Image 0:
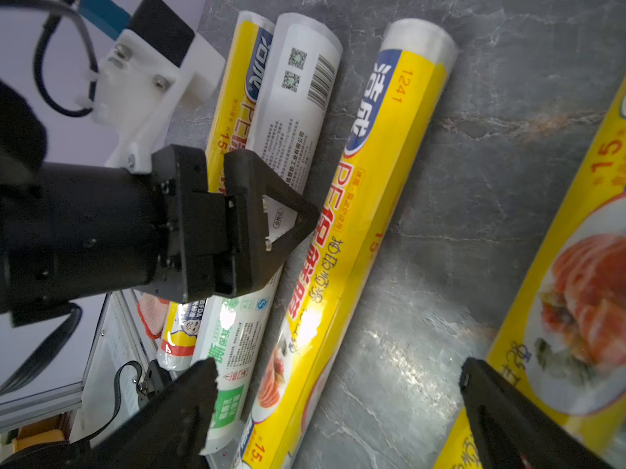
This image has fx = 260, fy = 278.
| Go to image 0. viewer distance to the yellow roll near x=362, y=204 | 14.0 centimeters |
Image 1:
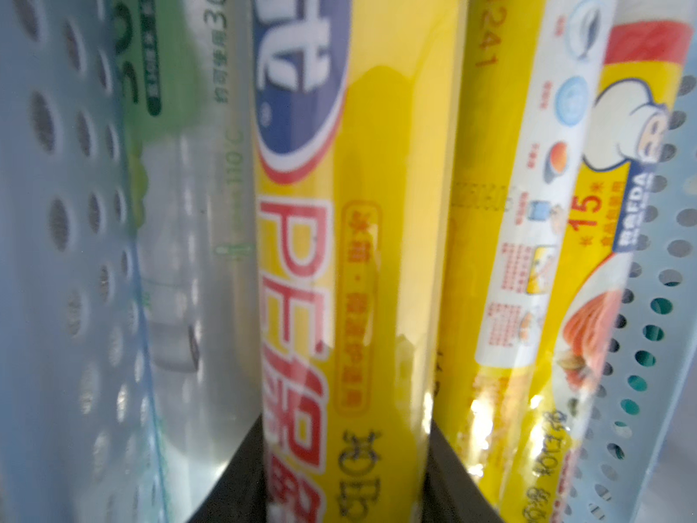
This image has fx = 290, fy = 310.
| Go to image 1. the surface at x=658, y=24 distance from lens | 8.6 centimeters |
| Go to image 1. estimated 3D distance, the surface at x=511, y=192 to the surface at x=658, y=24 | 6.7 centimeters |
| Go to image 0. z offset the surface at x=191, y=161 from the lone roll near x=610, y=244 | 4.1 centimeters |
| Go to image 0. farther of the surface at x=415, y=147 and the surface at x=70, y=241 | the surface at x=415, y=147 |
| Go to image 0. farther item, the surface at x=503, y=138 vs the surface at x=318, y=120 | the surface at x=318, y=120 |
